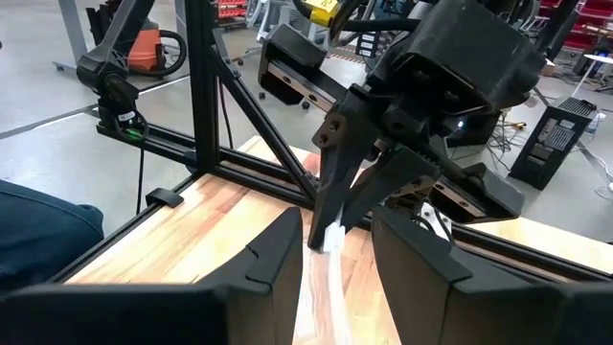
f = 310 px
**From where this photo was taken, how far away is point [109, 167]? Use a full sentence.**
The camera sees point [109, 167] at a depth of 1.74m.

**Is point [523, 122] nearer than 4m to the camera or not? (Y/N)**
Y

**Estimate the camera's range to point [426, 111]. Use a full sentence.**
From the lens, point [426, 111] is about 0.18m away.

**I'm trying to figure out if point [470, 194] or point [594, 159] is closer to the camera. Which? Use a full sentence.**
Depth-wise, of point [470, 194] and point [594, 159], the nearer is point [470, 194].

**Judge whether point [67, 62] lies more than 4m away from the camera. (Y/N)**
N

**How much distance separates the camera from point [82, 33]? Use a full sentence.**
The camera sees point [82, 33] at a depth of 2.68m.

